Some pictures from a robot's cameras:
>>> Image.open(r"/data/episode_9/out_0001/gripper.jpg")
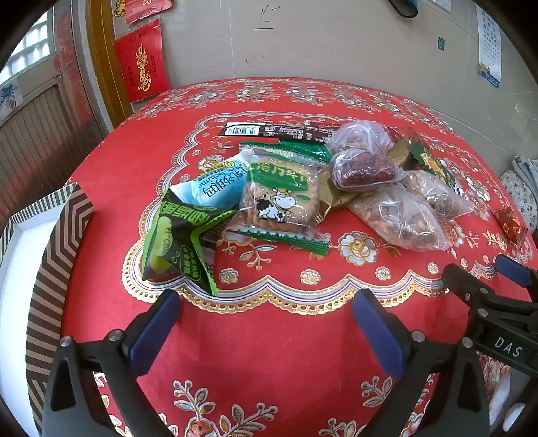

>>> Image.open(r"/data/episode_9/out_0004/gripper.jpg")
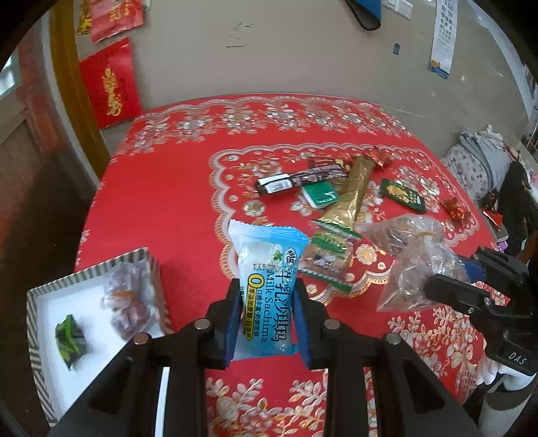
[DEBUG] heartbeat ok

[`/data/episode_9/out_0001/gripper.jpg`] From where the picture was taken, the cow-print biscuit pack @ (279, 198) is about 4.7 in away.
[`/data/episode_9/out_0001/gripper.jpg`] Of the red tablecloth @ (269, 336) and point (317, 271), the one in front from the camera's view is the red tablecloth @ (269, 336).
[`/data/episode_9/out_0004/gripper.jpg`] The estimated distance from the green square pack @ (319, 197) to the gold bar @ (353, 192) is 2.1 in.
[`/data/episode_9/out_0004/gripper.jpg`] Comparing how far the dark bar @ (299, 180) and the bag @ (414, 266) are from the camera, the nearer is the bag.
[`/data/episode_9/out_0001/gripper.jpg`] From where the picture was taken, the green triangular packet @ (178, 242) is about 3.9 in away.
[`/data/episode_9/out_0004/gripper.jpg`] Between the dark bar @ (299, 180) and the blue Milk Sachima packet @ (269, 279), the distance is 7.4 in.
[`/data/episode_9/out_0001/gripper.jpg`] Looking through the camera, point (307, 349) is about 3.8 in away.
